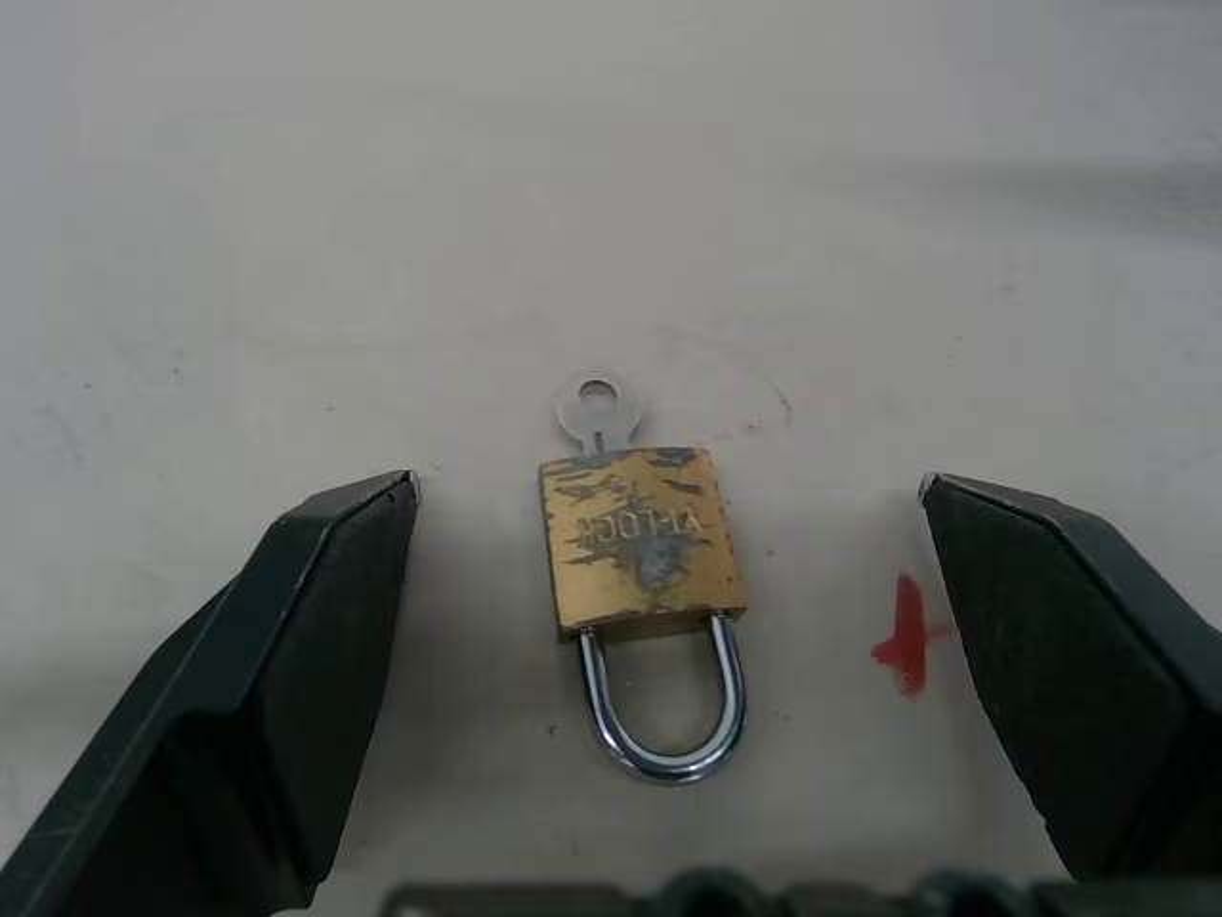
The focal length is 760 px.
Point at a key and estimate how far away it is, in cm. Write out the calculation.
Position in the image: (594, 411)
Opposite edges: (622, 379), (673, 781)
Apparent span = √((673 - 622)² + (781 - 379)²) = 405 px
True span ≈ 5.7 cm
Depth = focal length × true span / apparent span = 760 × 5.7 / 405 = 10.7 cm
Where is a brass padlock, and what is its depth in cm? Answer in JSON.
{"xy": [638, 547], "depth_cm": 9.4}
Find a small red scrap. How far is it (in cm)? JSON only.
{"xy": [909, 640], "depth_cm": 10.1}
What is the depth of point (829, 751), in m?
0.093
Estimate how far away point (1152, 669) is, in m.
0.061
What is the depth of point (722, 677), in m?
0.095
